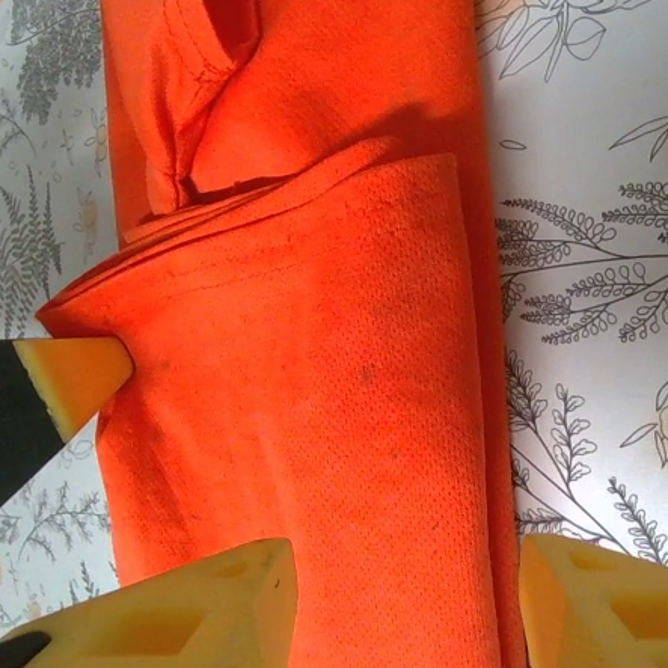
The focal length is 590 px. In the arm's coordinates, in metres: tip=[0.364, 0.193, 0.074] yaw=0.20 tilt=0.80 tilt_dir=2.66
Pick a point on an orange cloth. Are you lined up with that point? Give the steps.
Orange cloth: at (300, 300)
Where the gripper would land if lowered straight down: (559, 492)
Error right in the image ≈ -0.059 m
Error up in the image ≈ 0.048 m
Image right, in the arm's axes = (cos(yaw), sin(yaw)) = (cos(0.20), sin(0.20)) = (0.980, 0.199)
Image up, in the arm's axes = (-sin(yaw), cos(yaw)) = (-0.199, 0.980)
Move = error right * image right + error up * image up = -0.059 * (0.980, 0.199) + 0.048 * (-0.199, 0.980) = (-0.067, 0.035) m
New position = tip + move = (0.364, 0.193) + (-0.067, 0.035) = (0.297, 0.228) m
Length of the move = sqrt((-0.067)^2 + 0.035^2) = 0.076 m
Lined up (within 0.02 m)? 0.076 >= 0.02, so no
